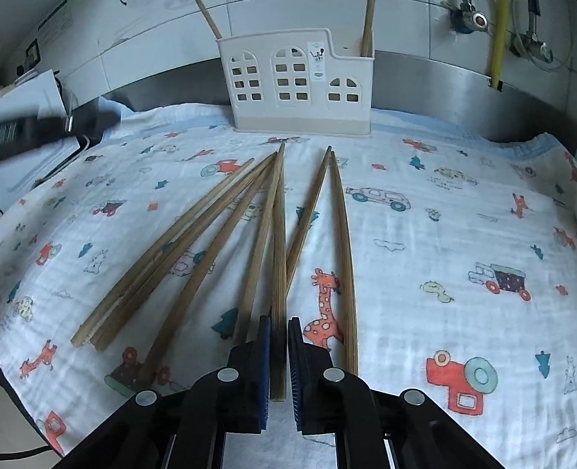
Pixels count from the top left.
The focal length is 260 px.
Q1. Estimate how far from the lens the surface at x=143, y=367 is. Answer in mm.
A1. 115

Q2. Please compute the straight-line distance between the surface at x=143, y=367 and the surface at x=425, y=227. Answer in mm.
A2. 213

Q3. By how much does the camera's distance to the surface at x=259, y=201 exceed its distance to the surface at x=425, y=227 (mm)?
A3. 33

